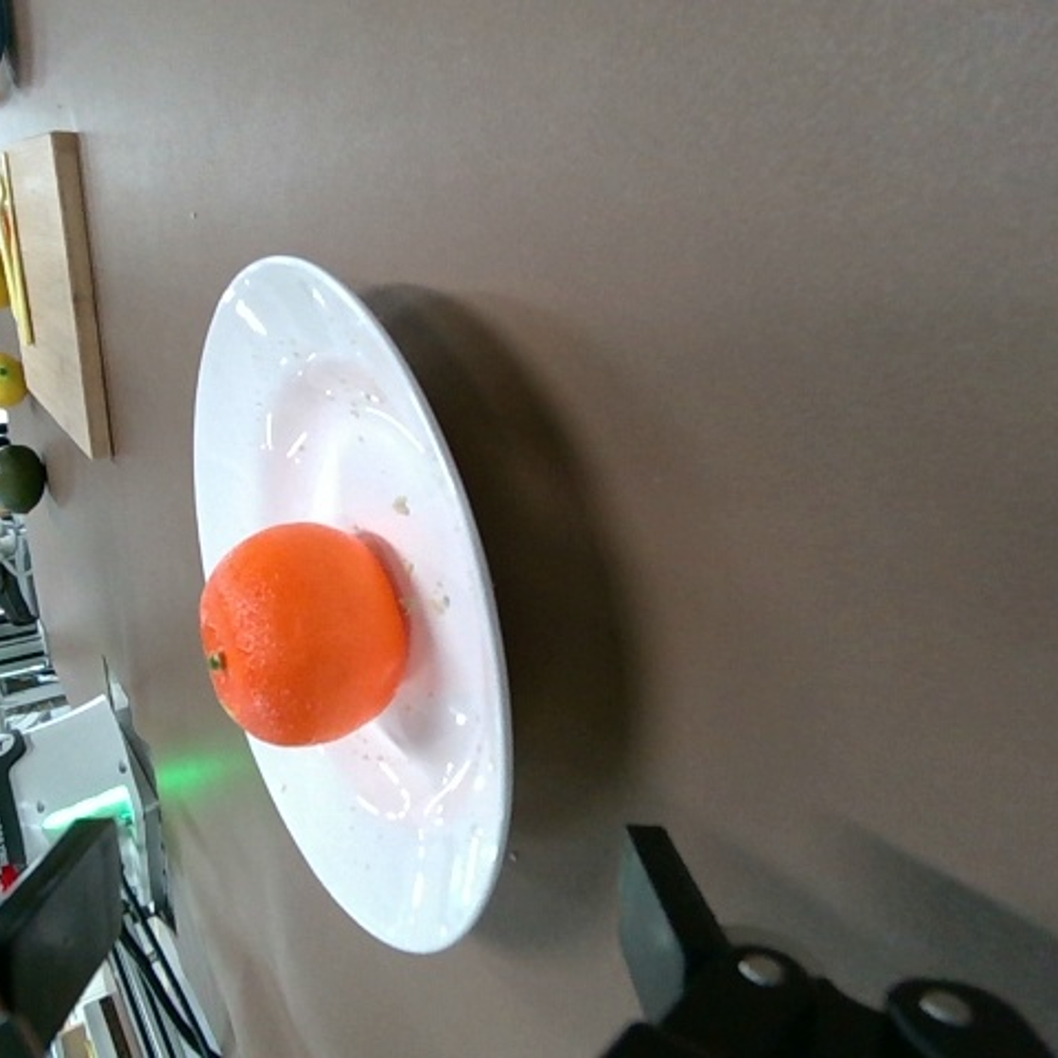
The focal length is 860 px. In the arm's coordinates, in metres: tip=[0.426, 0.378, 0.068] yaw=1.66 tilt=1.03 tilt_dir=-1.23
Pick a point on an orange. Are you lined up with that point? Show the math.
Orange: at (303, 633)
Spot straight below the gripper: (657, 726)
Error right in the picture ≈ -0.101 m
Error up in the picture ≈ -0.004 m
Picture right, in the arm's axes = (cos(yaw), sin(yaw)) = (cos(1.66), sin(1.66)) = (-0.089, 0.996)
Picture up, in the arm's axes = (-sin(yaw), cos(yaw)) = (-0.996, -0.089)
Move = error right · picture right + error up · picture up = -0.101 · (-0.089, 0.996) + (-0.004) · (-0.996, -0.089) = (0.013, -0.100) m
Goal = tip + move = (0.426, 0.378) + (0.013, -0.100) = (0.439, 0.278) m
Distance to move = √(0.013² + (-0.100)²) = 0.101 m
Lined up (within 0.02 m)? 0.101 ≥ 0.02, so no
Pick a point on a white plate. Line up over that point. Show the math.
White plate: at (318, 419)
Spot straight below the gripper: (657, 726)
Error right in the picture ≈ -0.158 m
Error up in the picture ≈ 0.049 m
Picture right, in the arm's axes = (cos(yaw), sin(yaw)) = (cos(1.66), sin(1.66)) = (-0.089, 0.996)
Picture up, in the arm's axes = (-sin(yaw), cos(yaw)) = (-0.996, -0.089)
Move = error right · picture right + error up · picture up = -0.158 · (-0.089, 0.996) + 0.049 · (-0.996, -0.089) = (-0.035, -0.162) m
Goal = tip + move = (0.426, 0.378) + (-0.035, -0.162) = (0.391, 0.216) m
Distance to move = √((-0.035)² + (-0.162)²) = 0.166 m
Lined up before moving (within 0.02 m)? 0.166 ≥ 0.02, so no
